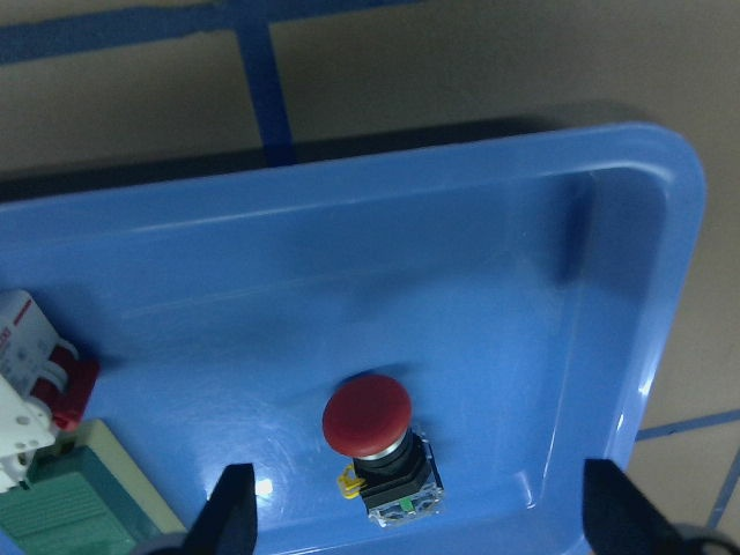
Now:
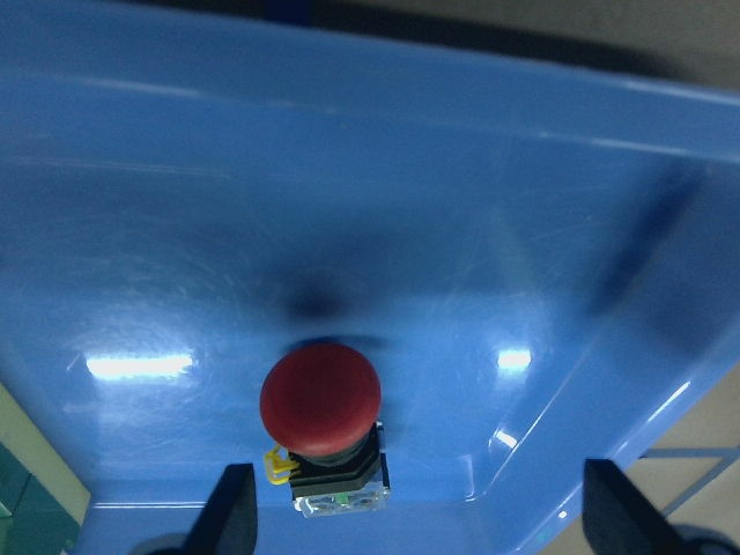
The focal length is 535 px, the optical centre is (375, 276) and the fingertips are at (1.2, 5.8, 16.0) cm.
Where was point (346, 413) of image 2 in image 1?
[385, 419]
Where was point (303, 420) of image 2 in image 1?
[354, 431]
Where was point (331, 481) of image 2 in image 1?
[392, 487]
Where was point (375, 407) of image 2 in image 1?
[409, 411]
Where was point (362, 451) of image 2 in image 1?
[410, 456]
